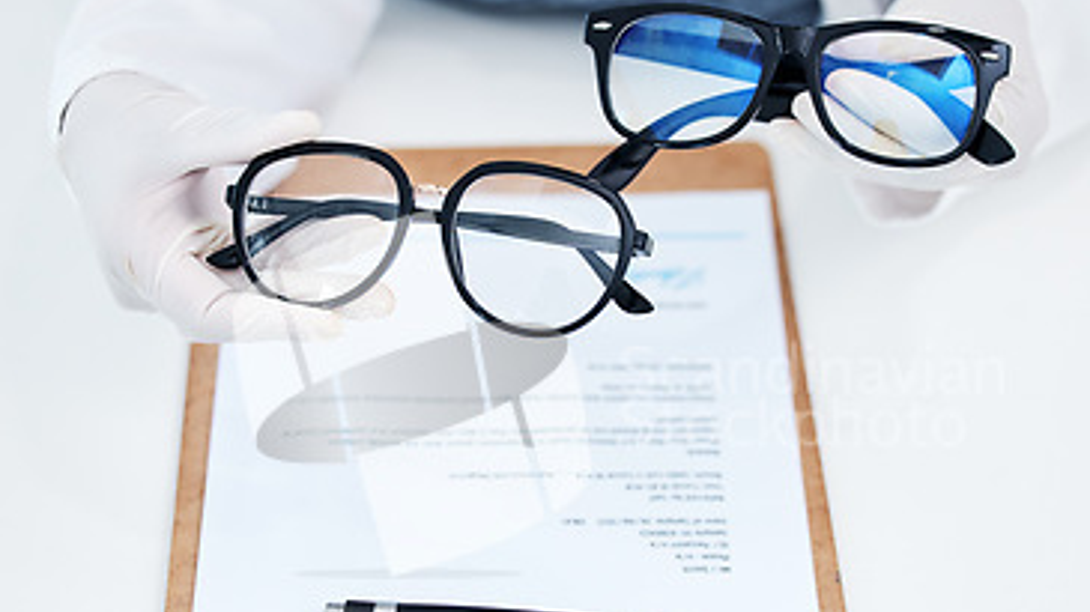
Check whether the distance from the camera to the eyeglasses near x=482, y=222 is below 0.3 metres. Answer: No
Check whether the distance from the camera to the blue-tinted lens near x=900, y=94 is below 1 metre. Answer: Yes
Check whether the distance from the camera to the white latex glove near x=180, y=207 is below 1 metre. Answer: Yes
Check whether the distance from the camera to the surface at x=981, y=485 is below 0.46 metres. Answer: No
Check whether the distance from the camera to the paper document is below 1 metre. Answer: Yes
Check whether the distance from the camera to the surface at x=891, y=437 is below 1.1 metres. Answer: Yes
